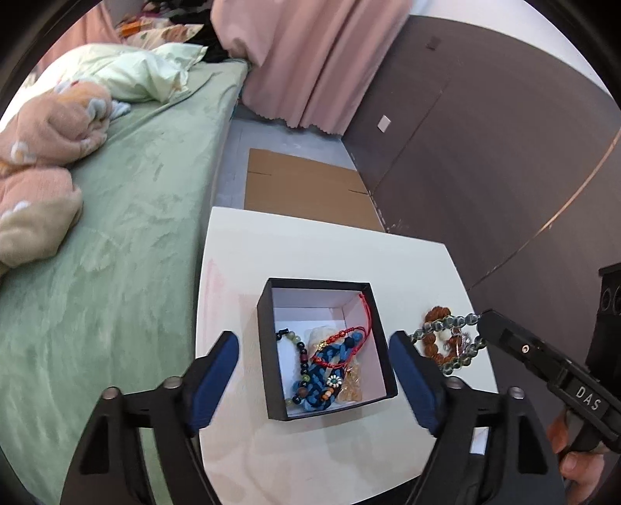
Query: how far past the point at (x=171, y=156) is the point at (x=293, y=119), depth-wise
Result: 102.5 centimetres
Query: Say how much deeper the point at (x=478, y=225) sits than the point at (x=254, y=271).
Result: 40.6 centimetres
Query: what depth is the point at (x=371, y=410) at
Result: 21.8 centimetres
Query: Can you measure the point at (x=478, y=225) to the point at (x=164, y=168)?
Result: 88.7 centimetres
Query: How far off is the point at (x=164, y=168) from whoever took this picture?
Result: 30.2 centimetres
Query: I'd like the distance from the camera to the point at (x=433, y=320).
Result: 30.8 centimetres
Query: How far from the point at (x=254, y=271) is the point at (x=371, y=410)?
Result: 20.1 centimetres
